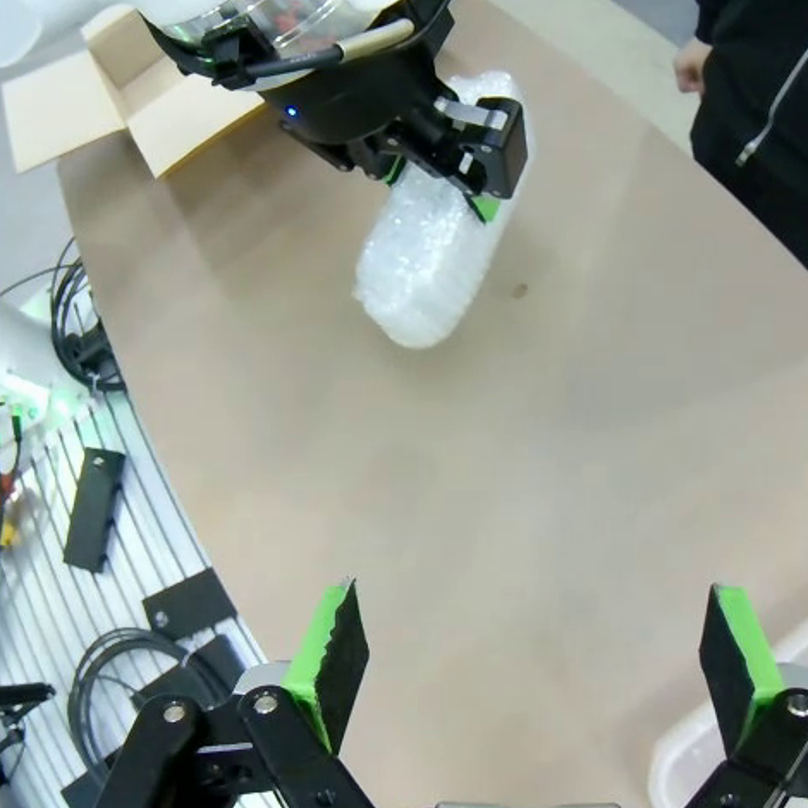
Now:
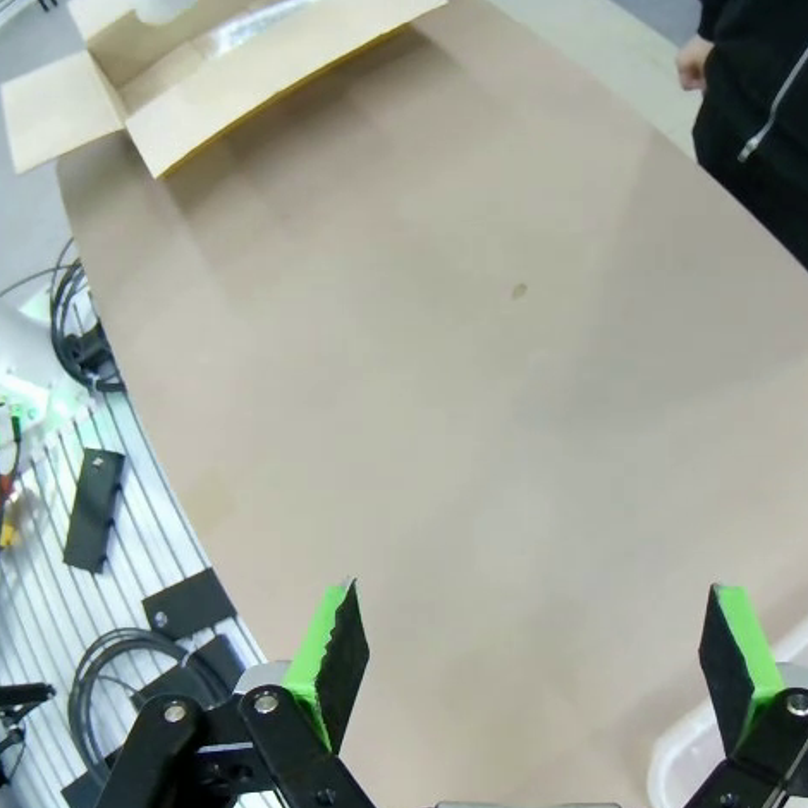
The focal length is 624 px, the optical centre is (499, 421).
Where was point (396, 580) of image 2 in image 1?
[397, 580]
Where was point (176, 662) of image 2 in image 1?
[176, 662]
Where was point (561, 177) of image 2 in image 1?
[562, 178]
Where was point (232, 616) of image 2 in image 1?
[233, 616]
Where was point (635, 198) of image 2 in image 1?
[636, 199]
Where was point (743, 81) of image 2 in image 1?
[744, 82]
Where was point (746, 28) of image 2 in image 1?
[745, 31]
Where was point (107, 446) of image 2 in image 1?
[108, 445]
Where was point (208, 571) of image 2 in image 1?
[209, 571]
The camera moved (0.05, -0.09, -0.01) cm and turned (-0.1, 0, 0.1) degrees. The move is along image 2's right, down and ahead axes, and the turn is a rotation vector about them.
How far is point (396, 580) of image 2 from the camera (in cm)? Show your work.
Match in image 1: (397, 580)
Lens distortion: small
Corrected for the turn = (397, 580) rotated by (0.1, 0, -0.1) degrees = (397, 579)
Shift in x = 397 - 396 = 1 px, too small to triangulate
Depth by eye ≈ 47.3 cm
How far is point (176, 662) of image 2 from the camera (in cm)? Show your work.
Match in image 1: (176, 662)
Lens distortion: too large to triangulate
Depth by eye ≈ 58.4 cm
